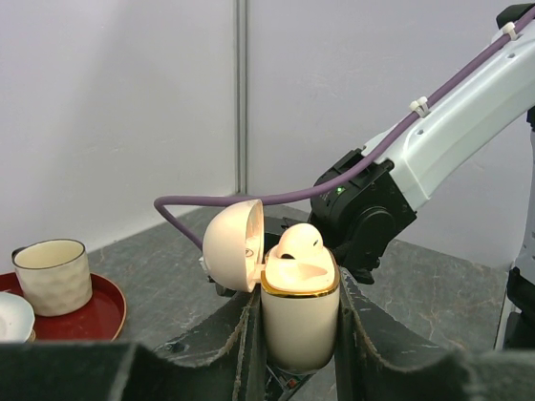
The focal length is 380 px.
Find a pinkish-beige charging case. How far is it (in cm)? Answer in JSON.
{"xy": [298, 274], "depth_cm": 10.0}
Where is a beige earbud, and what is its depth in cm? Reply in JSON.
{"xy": [300, 242], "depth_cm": 11.2}
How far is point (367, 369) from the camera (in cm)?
6.8
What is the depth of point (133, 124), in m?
0.76
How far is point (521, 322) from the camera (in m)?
0.51
